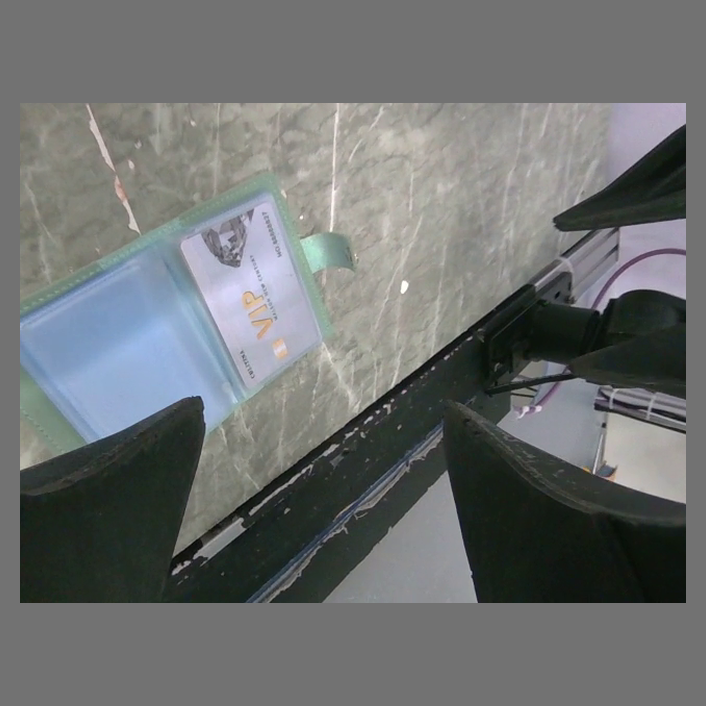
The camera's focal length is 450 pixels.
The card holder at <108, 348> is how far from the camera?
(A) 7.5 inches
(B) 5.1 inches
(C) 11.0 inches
(A) 7.5 inches
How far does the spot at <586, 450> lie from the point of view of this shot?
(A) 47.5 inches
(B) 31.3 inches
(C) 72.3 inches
(B) 31.3 inches
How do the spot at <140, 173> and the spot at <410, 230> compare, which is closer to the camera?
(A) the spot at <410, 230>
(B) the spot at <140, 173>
(B) the spot at <140, 173>
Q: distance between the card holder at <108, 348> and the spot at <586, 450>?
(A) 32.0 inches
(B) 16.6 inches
(A) 32.0 inches
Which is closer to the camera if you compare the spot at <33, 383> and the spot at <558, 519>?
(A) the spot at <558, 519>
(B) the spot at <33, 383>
(A) the spot at <558, 519>
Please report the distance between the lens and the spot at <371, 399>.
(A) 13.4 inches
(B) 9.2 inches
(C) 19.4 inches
(A) 13.4 inches
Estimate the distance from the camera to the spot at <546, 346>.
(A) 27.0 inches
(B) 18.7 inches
(B) 18.7 inches
